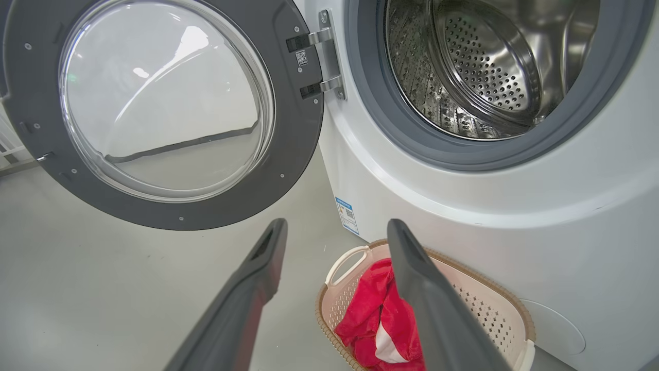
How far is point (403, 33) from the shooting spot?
61.2 centimetres

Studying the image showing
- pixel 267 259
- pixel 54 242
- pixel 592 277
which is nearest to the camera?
pixel 267 259

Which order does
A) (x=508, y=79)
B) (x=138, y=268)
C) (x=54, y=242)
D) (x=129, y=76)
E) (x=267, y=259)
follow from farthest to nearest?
1. (x=54, y=242)
2. (x=138, y=268)
3. (x=508, y=79)
4. (x=129, y=76)
5. (x=267, y=259)

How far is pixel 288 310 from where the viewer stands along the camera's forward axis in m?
0.627

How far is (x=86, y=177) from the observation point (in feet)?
1.341

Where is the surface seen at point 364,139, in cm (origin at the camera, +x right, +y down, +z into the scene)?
(7.3, -13.5, 50.9)

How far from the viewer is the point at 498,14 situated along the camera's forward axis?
524 mm

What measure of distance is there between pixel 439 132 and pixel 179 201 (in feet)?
1.520

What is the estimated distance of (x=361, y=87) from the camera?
1.444 ft

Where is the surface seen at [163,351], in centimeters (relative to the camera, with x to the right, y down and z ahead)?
(-41.4, 36.5, 62.0)

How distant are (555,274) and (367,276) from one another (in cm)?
27.2

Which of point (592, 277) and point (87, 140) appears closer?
point (592, 277)

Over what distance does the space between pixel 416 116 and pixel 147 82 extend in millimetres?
438

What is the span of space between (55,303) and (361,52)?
1283 millimetres

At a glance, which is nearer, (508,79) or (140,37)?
(140,37)

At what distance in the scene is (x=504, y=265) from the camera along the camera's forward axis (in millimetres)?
377

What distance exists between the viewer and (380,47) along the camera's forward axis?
437 mm

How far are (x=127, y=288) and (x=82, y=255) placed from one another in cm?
47.0

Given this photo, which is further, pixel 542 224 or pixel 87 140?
pixel 87 140

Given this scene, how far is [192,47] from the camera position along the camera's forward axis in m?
0.332

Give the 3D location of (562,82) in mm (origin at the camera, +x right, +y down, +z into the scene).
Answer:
(489, -257, 495)

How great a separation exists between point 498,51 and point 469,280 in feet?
1.731

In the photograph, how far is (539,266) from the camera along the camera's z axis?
33.1 centimetres
